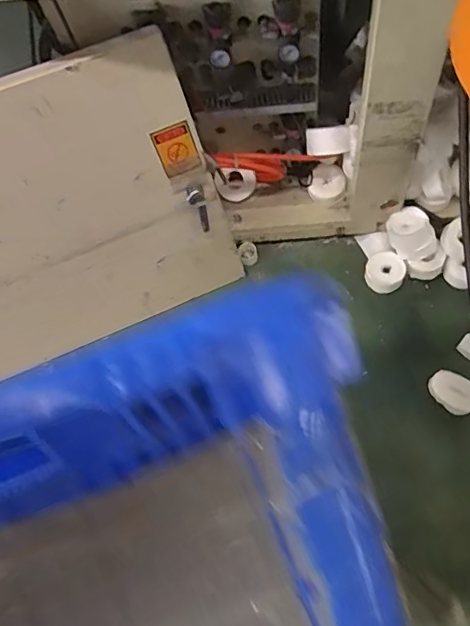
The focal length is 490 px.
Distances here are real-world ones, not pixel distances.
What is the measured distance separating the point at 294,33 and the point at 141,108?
0.999ft

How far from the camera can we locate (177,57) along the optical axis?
1011 mm

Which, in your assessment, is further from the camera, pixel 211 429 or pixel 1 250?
pixel 1 250

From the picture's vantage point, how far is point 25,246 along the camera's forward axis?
103.2 cm

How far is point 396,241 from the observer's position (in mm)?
1165

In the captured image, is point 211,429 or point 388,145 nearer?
point 211,429

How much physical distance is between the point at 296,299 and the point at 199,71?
2.657ft

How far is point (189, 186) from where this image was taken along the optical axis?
1.04m

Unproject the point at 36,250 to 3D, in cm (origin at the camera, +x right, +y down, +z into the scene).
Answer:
(-36.7, -11.3, 104.3)

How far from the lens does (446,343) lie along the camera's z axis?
108.8 centimetres

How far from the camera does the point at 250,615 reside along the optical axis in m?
0.29

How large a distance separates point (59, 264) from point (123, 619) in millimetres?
871

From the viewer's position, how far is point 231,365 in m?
0.29

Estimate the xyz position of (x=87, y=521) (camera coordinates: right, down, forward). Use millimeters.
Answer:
(-83, 126, 304)

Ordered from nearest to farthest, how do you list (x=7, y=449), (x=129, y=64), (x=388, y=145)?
1. (x=7, y=449)
2. (x=129, y=64)
3. (x=388, y=145)

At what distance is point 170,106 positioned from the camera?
931 mm

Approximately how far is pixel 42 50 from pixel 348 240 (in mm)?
764

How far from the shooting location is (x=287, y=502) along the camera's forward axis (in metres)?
0.30

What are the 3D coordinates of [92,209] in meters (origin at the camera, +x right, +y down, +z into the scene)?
(-0.254, -0.192, 1.014)

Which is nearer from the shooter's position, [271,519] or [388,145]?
[271,519]

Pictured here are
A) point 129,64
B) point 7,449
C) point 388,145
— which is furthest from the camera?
point 388,145

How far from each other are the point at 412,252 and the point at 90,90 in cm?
75.6

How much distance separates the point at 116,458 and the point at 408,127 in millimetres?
865
